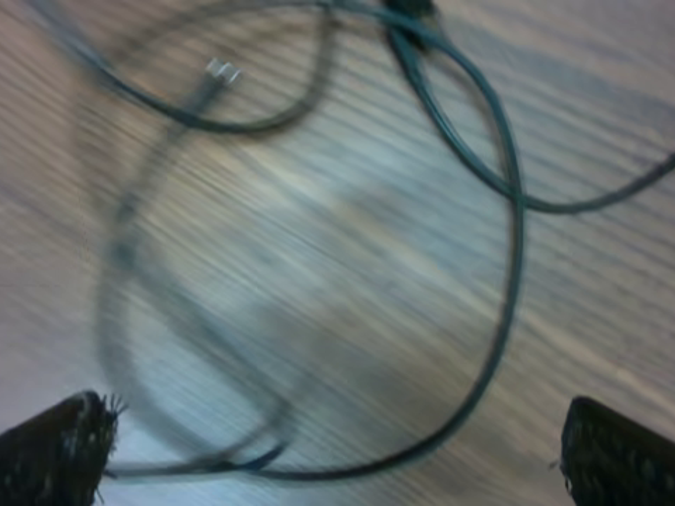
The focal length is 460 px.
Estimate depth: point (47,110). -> 0.210 meters
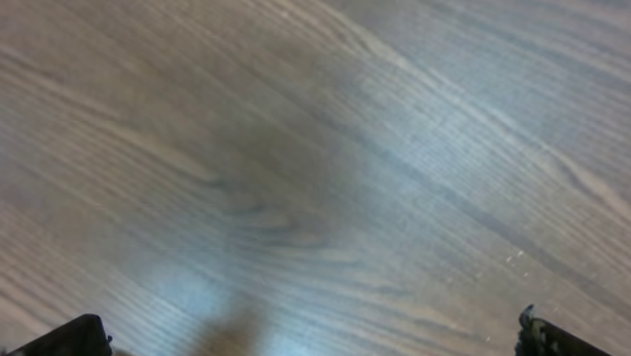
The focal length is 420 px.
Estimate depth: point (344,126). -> 0.342 meters
